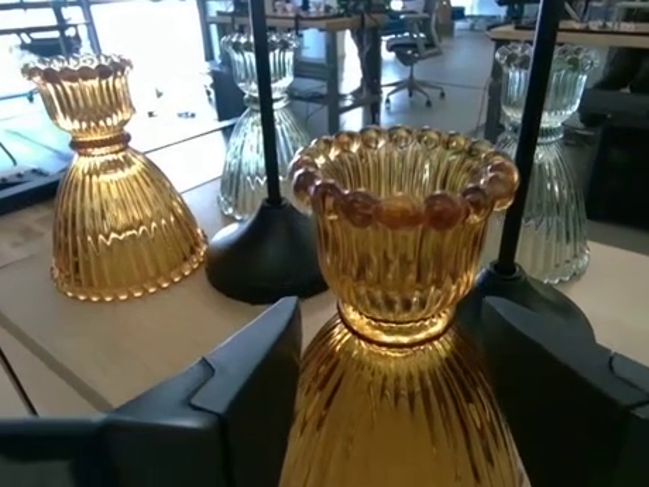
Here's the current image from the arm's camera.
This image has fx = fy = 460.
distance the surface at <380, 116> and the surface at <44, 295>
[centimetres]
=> About 387.7 cm apart.
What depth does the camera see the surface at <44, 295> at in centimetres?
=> Depth: 20.5 cm.
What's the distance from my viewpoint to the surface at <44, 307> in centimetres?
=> 19.8 cm, roughly.
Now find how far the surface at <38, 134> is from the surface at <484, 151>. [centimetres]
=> I'd say 443.0 cm.
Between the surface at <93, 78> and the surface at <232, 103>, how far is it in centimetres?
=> Around 348.2 cm.
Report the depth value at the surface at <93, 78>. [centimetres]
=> Roughly 17.7 cm.
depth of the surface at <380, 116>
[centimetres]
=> Maybe 387.1 cm.
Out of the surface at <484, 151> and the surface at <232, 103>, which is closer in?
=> I'd say the surface at <484, 151>.
